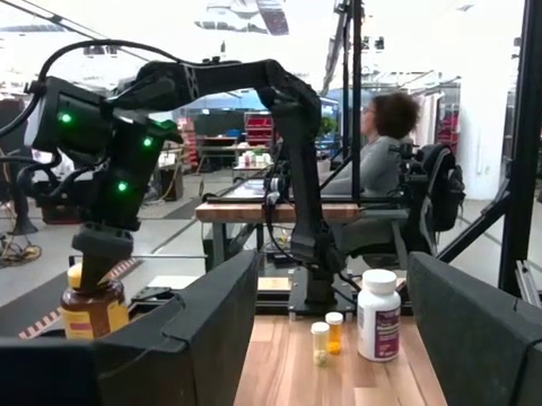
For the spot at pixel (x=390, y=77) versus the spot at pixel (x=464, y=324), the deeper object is the spot at pixel (x=390, y=77).
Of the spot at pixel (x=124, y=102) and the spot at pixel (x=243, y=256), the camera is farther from the spot at pixel (x=124, y=102).
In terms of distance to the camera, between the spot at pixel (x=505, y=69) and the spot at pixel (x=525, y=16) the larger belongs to the spot at pixel (x=505, y=69).
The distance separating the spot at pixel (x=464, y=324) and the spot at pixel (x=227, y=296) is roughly 5 cm.
